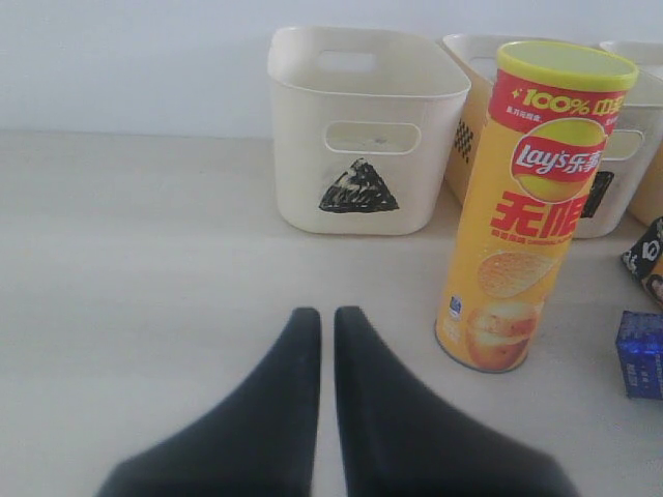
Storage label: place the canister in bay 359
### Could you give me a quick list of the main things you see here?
Chip canister, white bins, blue object, gripper jaws

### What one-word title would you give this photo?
Snacktime

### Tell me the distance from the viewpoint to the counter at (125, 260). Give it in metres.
0.423 meters

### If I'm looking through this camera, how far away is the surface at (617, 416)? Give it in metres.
0.326 meters

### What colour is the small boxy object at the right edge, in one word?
Blue

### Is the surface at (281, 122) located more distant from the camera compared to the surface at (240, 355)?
yes

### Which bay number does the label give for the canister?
Bay 359

